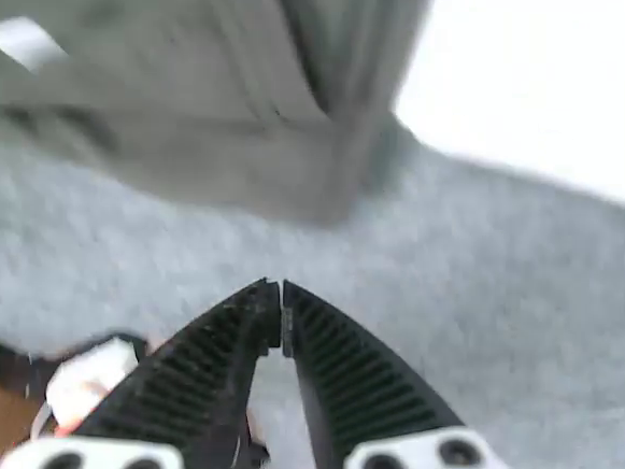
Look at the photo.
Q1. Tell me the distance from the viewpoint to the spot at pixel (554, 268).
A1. 20.2cm.

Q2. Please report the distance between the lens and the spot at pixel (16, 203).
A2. 21.2cm.

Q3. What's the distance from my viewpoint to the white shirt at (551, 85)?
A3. 13.8cm.

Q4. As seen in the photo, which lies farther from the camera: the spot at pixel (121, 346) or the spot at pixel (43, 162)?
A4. The spot at pixel (121, 346).

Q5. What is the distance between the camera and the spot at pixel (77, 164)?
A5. 19.7cm.

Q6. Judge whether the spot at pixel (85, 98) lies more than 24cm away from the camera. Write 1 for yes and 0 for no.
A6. 0

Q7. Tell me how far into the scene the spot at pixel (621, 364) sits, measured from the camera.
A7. 22.7cm.

